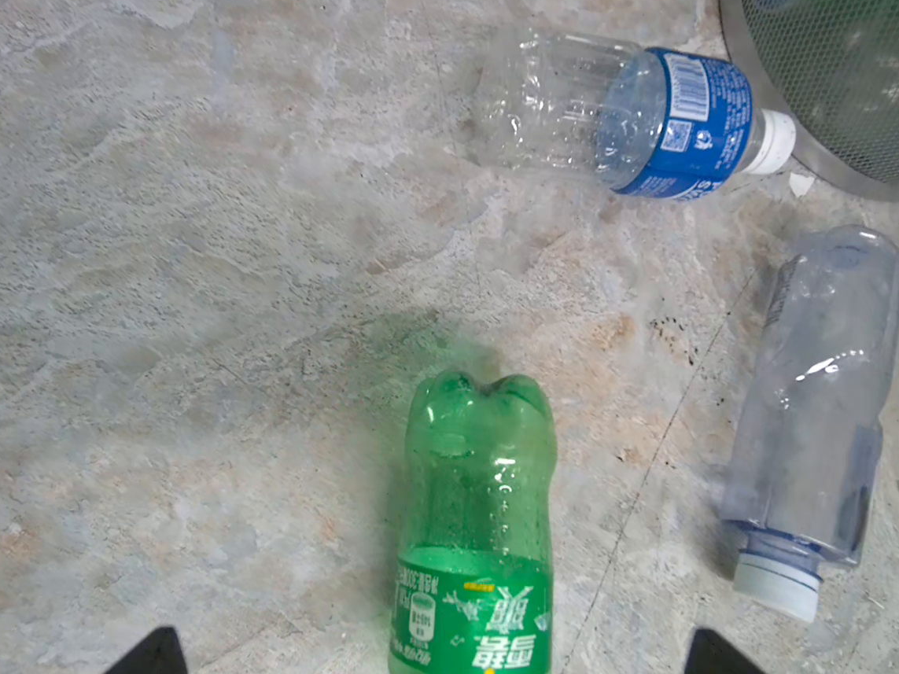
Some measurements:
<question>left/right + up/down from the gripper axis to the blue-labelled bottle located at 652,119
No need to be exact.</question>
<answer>right: 10 centimetres; up: 7 centimetres</answer>
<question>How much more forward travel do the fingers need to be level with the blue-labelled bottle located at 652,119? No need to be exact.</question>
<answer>19 centimetres</answer>
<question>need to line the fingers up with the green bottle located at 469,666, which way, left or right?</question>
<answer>right</answer>
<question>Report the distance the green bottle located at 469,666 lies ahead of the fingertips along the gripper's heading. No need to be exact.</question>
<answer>5 centimetres</answer>
